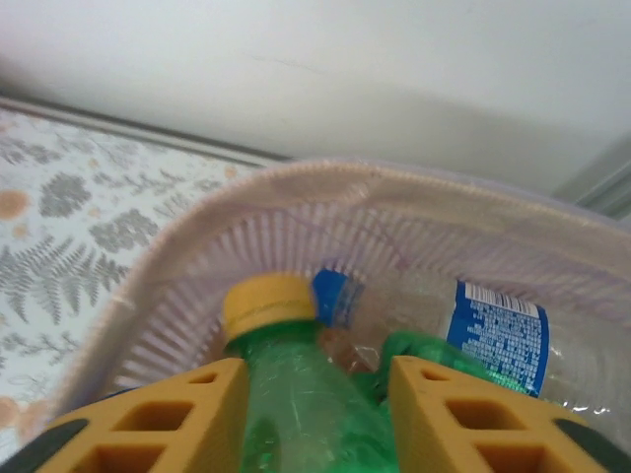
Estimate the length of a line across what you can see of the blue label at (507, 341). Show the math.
Actual size ~ 4.2 cm
Endpoints: (451, 324), (547, 354)
Apparent size = sqrt((547 - 451)**2 + (354 - 324)**2) = 101 px
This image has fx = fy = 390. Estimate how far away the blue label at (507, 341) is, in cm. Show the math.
Distance = focal length * actual size / apparent size = 390 * 4.2 / 101 = 16.2 cm
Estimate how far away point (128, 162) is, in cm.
49.0
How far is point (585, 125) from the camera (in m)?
0.410
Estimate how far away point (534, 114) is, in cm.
41.2
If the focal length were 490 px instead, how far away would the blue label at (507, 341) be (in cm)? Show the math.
Distance = focal length * actual size / apparent size = 490 * 4.2 / 101 = 20.4 cm
